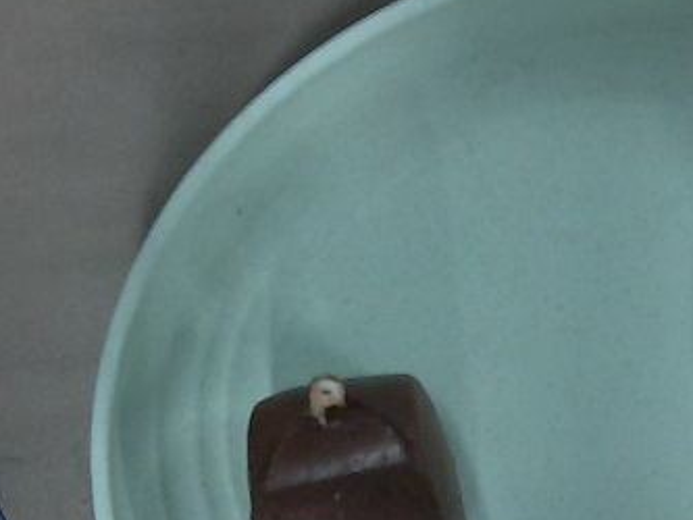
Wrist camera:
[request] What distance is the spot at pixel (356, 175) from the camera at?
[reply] About 0.18 m
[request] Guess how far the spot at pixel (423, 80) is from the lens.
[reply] About 0.17 m
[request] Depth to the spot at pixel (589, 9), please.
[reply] About 0.16 m
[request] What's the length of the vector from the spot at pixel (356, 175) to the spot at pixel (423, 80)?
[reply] About 0.02 m
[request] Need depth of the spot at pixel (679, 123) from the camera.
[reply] About 0.18 m
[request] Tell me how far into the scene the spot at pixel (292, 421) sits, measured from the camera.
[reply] About 0.17 m
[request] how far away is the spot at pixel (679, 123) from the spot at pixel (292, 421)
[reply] About 0.09 m
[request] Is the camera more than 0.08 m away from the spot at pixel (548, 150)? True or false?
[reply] True
